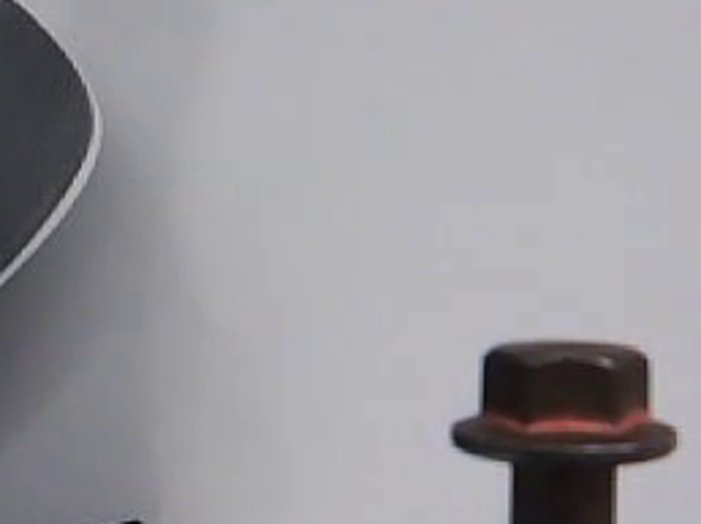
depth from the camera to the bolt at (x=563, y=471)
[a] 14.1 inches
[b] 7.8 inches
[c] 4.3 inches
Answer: [c]
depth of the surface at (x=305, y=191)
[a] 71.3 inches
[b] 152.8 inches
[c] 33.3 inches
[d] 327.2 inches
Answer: [c]
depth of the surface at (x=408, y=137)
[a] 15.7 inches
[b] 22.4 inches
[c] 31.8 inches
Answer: [c]
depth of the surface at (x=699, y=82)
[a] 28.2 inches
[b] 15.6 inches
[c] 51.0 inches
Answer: [a]
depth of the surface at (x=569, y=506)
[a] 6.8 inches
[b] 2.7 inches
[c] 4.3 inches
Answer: [c]
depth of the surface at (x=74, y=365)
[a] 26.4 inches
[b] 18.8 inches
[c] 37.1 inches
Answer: [c]
